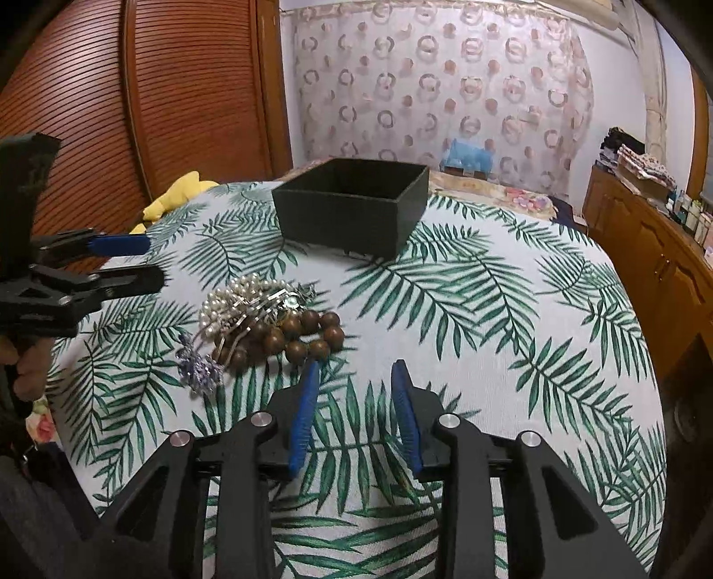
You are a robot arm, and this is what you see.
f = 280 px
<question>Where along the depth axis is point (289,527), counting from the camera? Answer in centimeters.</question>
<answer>Maybe 9.5cm.</answer>
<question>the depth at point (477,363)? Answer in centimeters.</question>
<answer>15.8cm.</answer>
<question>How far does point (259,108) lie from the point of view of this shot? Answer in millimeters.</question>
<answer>Maybe 1093mm.</answer>
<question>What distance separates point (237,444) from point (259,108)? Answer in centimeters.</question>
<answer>My estimate is 152.4cm.</answer>
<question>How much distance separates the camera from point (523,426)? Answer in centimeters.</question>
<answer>Maybe 12.2cm.</answer>
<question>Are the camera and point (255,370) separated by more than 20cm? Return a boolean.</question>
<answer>false</answer>
